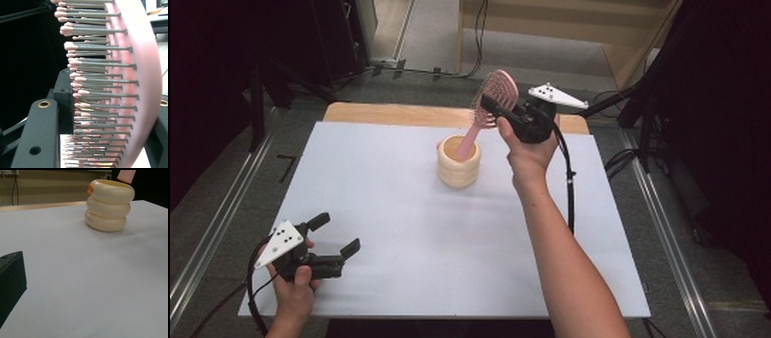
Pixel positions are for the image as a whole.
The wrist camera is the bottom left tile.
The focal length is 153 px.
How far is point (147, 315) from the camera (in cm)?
17.8
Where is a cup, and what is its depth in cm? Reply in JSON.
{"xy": [110, 204], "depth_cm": 32.0}
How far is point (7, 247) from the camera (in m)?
0.255
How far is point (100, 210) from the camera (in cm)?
32.8
